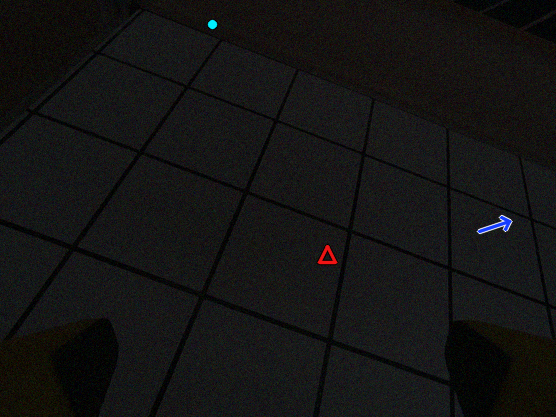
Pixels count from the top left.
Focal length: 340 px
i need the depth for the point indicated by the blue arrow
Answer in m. 0.365 m.
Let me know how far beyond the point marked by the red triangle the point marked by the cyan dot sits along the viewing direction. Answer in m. 0.144 m.
